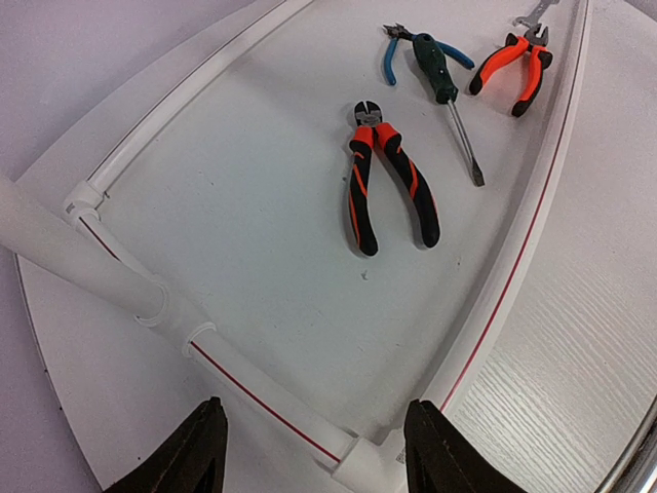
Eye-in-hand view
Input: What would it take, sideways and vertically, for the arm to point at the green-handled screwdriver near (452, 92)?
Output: Right by 0.132 m / up by 0.088 m
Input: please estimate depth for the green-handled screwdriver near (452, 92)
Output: 0.311 m
